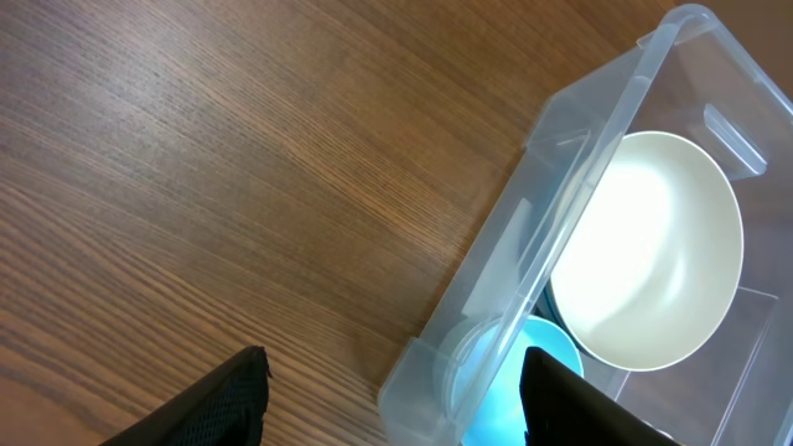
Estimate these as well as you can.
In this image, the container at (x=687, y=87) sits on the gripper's right.
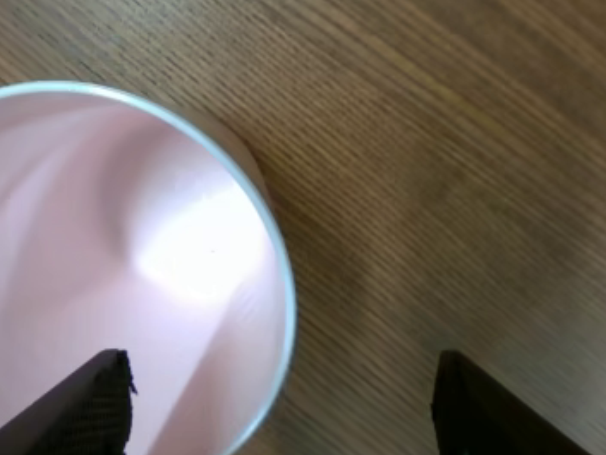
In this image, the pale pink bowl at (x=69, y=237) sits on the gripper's left.
